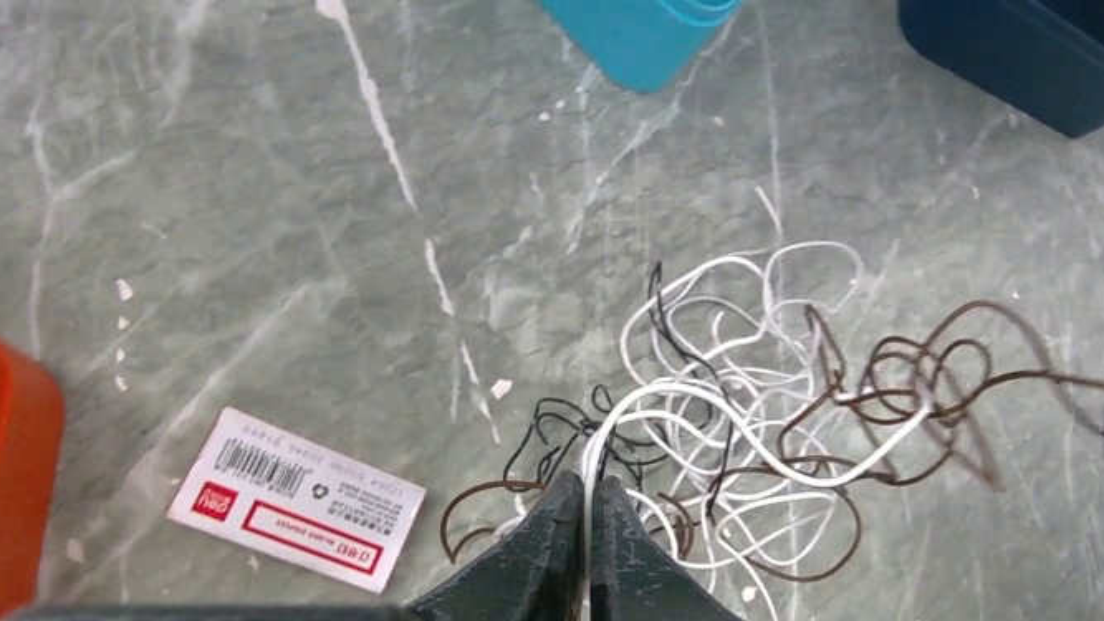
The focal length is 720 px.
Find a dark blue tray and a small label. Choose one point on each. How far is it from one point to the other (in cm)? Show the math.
Dark blue tray: pixel (1073, 58), depth ≈ 42.0 cm
Small label: pixel (278, 495), depth ≈ 22.6 cm
Gap across the image ≈ 44.4 cm
Depth gap = 42.0 - 22.6 = 19.4 cm
Straight-line distance = sqrt(gap across the image^2 + depth gap^2) = sqrt(44.4^2 + 19.4^2) = 48.5 cm
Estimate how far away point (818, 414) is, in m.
0.35
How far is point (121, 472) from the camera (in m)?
0.22
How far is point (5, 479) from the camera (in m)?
0.17
